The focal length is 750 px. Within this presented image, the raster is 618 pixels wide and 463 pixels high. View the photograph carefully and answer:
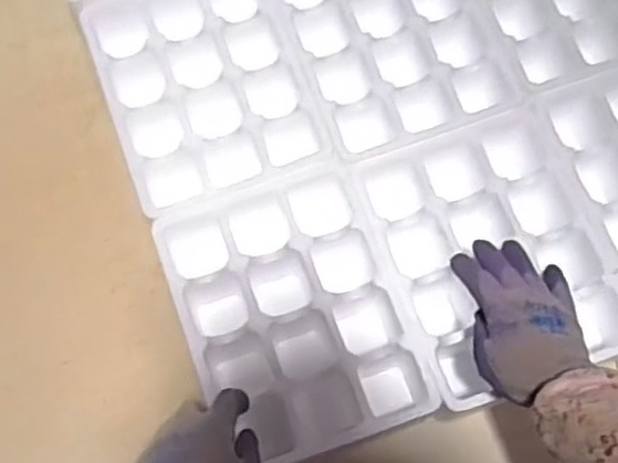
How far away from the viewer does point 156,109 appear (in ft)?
2.42

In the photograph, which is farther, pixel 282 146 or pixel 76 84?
pixel 76 84

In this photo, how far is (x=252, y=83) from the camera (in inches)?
29.51

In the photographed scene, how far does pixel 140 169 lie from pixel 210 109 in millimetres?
91

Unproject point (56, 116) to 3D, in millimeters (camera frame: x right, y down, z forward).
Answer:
(-269, -119, 811)

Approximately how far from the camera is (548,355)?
55.5 cm

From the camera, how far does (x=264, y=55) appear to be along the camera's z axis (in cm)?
76.2

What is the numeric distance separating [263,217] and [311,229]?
0.05 metres

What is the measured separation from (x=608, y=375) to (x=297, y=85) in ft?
1.31

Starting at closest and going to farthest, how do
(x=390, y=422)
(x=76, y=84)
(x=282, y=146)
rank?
(x=390, y=422)
(x=282, y=146)
(x=76, y=84)

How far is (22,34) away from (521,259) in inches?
23.36

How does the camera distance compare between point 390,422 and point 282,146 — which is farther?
point 282,146

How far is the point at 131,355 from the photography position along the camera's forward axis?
69.7cm

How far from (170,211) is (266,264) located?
0.10 m

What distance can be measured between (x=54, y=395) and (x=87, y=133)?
0.28 metres

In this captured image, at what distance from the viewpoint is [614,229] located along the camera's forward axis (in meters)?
0.73

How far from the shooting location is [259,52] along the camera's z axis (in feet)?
2.51

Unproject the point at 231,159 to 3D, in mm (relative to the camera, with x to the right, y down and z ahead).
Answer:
(-74, -65, 717)

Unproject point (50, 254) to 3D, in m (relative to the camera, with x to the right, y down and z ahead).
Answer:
(-0.260, 0.025, 0.749)

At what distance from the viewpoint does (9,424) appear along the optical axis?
0.68 m

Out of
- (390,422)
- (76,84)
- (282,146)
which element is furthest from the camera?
(76,84)

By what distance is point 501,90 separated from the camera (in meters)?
0.75

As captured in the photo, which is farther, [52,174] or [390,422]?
[52,174]
